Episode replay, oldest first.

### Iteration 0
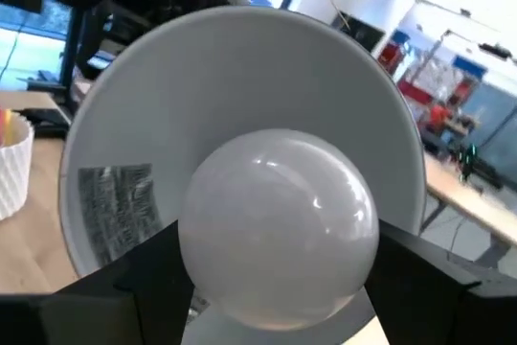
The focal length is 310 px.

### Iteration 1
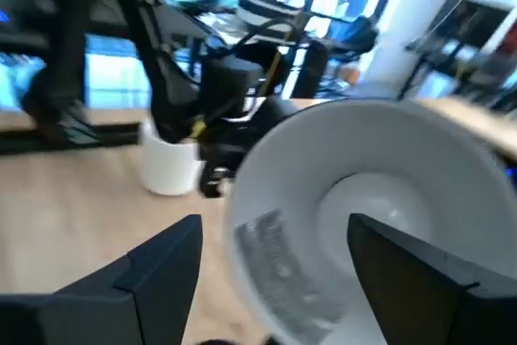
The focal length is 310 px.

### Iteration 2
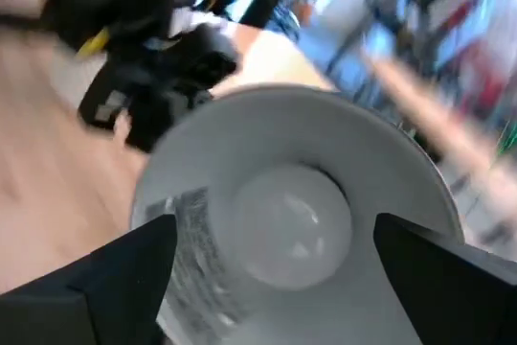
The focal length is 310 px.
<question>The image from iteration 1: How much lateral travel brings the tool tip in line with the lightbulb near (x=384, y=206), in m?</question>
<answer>right 0.073 m</answer>
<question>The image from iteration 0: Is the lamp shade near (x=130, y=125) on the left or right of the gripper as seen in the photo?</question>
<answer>left</answer>
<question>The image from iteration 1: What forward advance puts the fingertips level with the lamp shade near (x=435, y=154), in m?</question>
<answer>0.063 m</answer>
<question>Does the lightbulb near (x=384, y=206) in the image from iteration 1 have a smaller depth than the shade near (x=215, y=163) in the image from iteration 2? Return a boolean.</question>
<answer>false</answer>
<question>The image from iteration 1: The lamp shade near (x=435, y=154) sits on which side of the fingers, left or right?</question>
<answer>right</answer>
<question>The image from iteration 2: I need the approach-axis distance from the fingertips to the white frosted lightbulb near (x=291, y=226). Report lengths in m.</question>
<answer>0.060 m</answer>
